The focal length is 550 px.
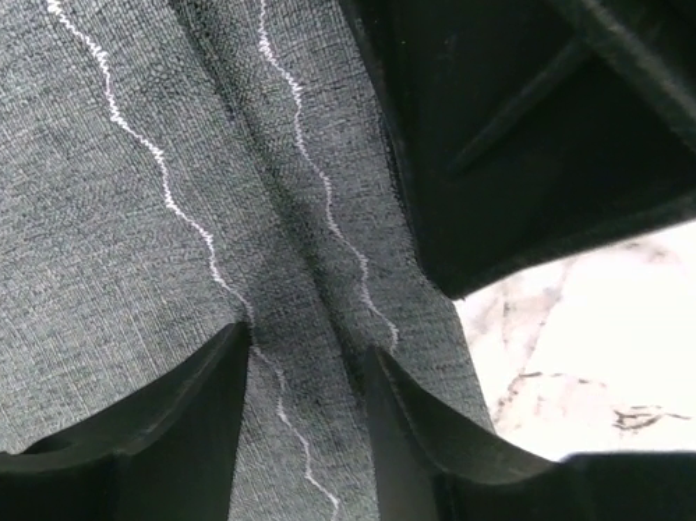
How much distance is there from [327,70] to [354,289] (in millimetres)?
57

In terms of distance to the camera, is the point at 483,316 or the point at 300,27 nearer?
the point at 300,27

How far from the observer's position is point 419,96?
0.097m

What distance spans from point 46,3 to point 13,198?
1.98 inches

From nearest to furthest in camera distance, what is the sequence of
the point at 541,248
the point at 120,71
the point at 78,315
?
the point at 541,248
the point at 120,71
the point at 78,315

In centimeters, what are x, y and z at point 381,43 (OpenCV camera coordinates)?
(0.5, -3.5, 9.1)

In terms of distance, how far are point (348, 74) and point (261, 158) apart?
0.098ft

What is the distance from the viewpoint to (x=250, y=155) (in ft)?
0.444

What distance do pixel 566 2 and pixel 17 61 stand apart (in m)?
0.117

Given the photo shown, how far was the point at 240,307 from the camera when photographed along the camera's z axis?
0.499ft

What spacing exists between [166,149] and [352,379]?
79mm

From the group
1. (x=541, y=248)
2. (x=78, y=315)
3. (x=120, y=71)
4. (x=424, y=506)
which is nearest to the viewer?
(x=424, y=506)

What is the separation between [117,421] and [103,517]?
30 millimetres

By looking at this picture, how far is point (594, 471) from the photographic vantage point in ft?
0.114

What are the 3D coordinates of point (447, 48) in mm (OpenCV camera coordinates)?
(15, -33, 87)

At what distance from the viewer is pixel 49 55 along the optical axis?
120mm

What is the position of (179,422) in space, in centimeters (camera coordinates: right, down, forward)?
(-2.9, 2.8, 9.2)

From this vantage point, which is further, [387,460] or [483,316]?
[483,316]

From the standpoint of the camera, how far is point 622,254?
15.0 cm

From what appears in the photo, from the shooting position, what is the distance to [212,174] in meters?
0.134

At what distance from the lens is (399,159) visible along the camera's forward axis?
0.354 ft

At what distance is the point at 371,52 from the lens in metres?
0.092

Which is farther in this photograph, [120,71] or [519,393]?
[519,393]
